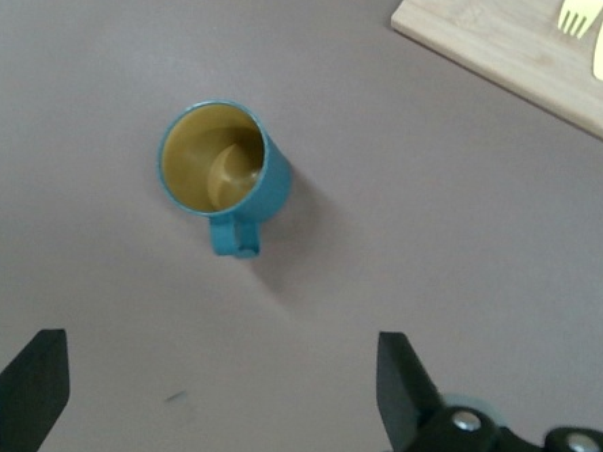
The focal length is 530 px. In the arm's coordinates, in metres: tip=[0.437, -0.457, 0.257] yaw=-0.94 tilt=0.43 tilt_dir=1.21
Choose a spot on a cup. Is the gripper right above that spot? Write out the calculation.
Cup: pixel (222, 170)
Going straight down, the gripper lands at: (326, 329)
Offset right in the picture ≈ -0.082 m
Offset up in the picture ≈ 0.133 m
Picture right, in the arm's axes = (cos(yaw), sin(yaw)) = (cos(-0.94), sin(-0.94)) = (0.590, -0.808)
Picture up, in the arm's axes = (-sin(yaw), cos(yaw)) = (0.808, 0.590)
Move = offset right × picture right + offset up × picture up = -0.082 × (0.590, -0.808) + 0.133 × (0.808, 0.590) = (0.059, 0.145) m
New position = tip + move = (0.437, -0.457) + (0.059, 0.145) = (0.496, -0.312) m
Length of the move = √(0.059² + 0.145²) = 0.157 m
Lined up (within 0.02 m)? 0.157 ≥ 0.02, so no
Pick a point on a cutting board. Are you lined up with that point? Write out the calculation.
Cutting board: pixel (485, 2)
Going straight down, the gripper lands at: (326, 329)
Offset right in the picture ≈ 0.144 m
Offset up in the picture ≈ 0.251 m
Picture right, in the arm's axes = (cos(yaw), sin(yaw)) = (cos(-0.94), sin(-0.94)) = (0.590, -0.808)
Picture up, in the arm's axes = (-sin(yaw), cos(yaw)) = (0.808, 0.590)
Move = offset right × picture right + offset up × picture up = 0.144 × (0.590, -0.808) + 0.251 × (0.808, 0.590) = (0.288, 0.032) m
New position = tip + move = (0.437, -0.457) + (0.288, 0.032) = (0.725, -0.425) m
Length of the move = √(0.288² + 0.032²) = 0.290 m
Lined up (within 0.02 m)? 0.290 ≥ 0.02, so no
